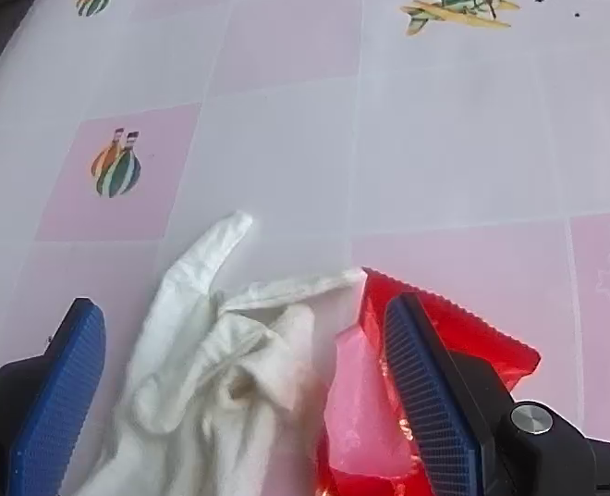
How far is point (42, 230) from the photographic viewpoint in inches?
12.30

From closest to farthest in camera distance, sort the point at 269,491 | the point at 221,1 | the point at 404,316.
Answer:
the point at 404,316 → the point at 269,491 → the point at 221,1

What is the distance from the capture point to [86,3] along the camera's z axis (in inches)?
17.29

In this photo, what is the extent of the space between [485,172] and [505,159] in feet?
0.036

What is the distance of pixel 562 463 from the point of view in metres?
0.071

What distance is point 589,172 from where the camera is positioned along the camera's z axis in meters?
0.227

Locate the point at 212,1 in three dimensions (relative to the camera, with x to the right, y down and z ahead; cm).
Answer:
(-6.6, -17.7, 38.0)

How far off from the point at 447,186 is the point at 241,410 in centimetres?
13.0

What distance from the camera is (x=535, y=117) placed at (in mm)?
249

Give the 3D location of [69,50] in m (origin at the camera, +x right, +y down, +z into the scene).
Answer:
(-0.187, -0.155, 0.407)

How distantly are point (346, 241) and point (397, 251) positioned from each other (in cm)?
2.4

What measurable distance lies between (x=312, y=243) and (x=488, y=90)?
0.381 feet

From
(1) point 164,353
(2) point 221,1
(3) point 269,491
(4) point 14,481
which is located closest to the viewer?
(4) point 14,481

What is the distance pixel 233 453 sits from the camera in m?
0.197

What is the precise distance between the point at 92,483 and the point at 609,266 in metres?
0.225

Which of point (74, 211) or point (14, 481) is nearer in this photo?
point (14, 481)

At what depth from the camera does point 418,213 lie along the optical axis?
0.808 ft

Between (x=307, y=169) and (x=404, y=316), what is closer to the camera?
(x=404, y=316)

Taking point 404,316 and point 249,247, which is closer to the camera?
point 404,316

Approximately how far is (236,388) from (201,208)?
113mm

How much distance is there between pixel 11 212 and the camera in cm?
32.8

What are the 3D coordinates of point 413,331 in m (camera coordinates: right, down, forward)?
(0.021, 0.016, 0.106)

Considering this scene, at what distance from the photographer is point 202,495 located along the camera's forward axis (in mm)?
209
